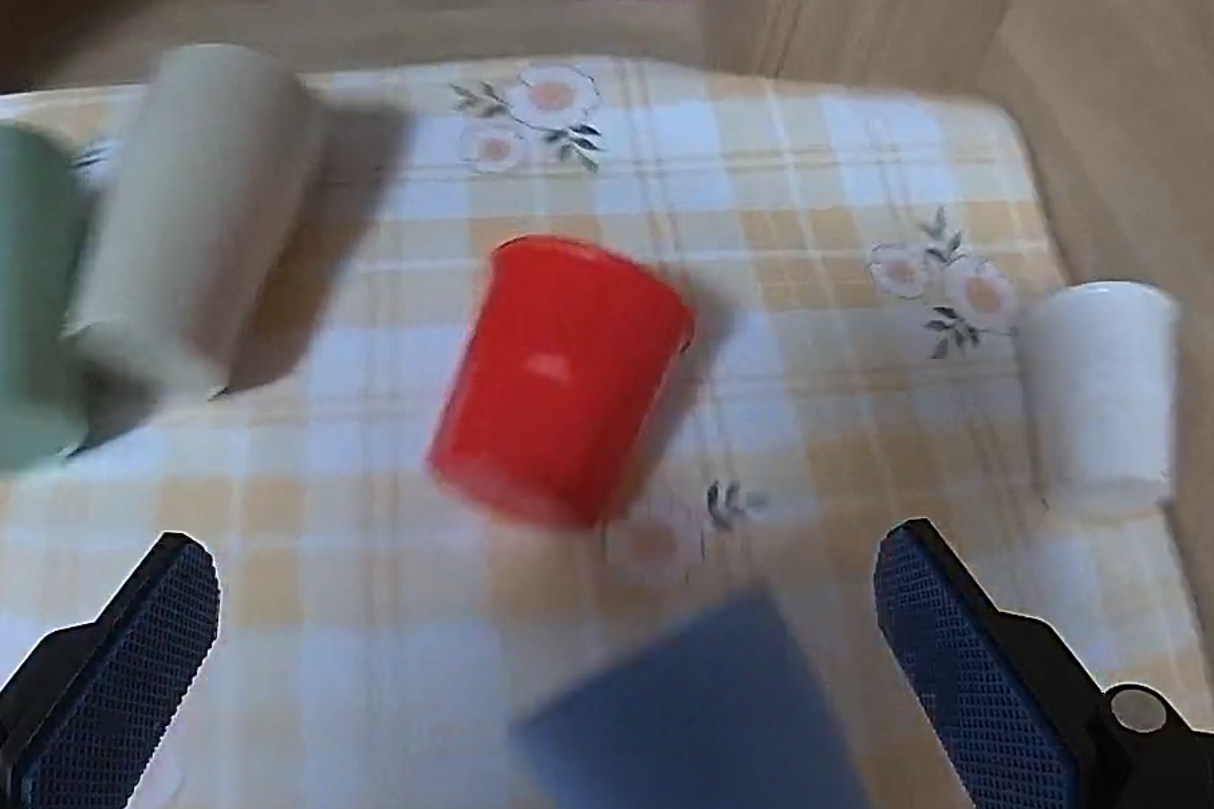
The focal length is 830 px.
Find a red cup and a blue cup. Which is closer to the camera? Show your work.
Red cup: at (576, 342), depth: about 21.4 cm
Blue cup: at (696, 765), depth: about 14.8 cm
Compare the depths: 14.8 < 21.4
Answer: blue cup
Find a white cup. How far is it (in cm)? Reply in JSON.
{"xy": [1098, 348], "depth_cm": 22.9}
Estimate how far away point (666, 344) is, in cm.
22.7
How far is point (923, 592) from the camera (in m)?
0.09
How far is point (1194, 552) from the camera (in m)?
0.23
